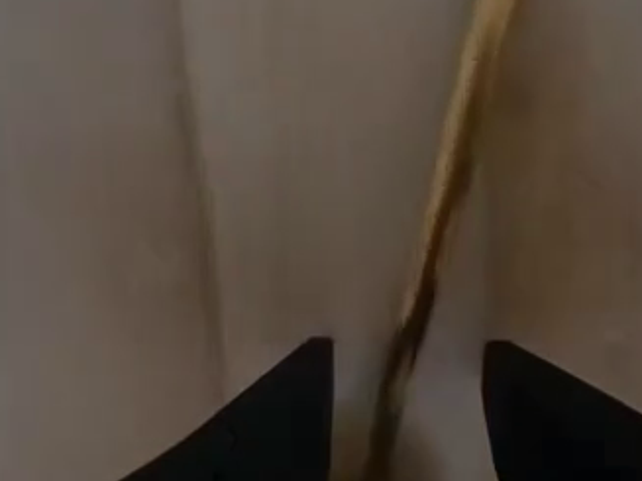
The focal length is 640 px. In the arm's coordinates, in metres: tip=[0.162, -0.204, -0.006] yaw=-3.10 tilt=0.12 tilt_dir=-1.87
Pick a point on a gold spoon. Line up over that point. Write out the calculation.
Gold spoon: at (456, 160)
Going straight down, the gripper lands at: (411, 358)
Gap right in the image: about 0.007 m
Gap up in the image: about 0.037 m
Image right, in the arm's axes = (cos(yaw), sin(yaw)) = (cos(-3.10), sin(-3.10)) = (-0.999, -0.042)
Image up, in the arm's axes = (-sin(yaw), cos(yaw)) = (0.042, -0.999)
Move = gap right * image right + gap up * image up = 0.007 * (-0.999, -0.042) + 0.037 * (0.042, -0.999) = (-0.005, -0.037) m
Target = tip + move = (0.162, -0.204) + (-0.005, -0.037) = (0.157, -0.241) m
Distance to move = sqrt((-0.005)^2 + (-0.037)^2) = 0.037 m
Already lined up (within 0.02 m)? 0.037 >= 0.02, so no
